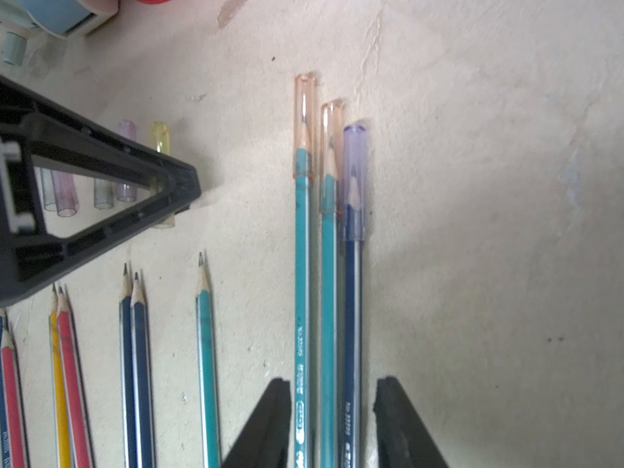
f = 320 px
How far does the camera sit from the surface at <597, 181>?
4.2 inches
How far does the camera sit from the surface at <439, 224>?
5.1 inches
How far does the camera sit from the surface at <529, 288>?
4.4 inches
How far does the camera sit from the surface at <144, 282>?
7.6 inches
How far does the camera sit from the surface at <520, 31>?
4.8 inches
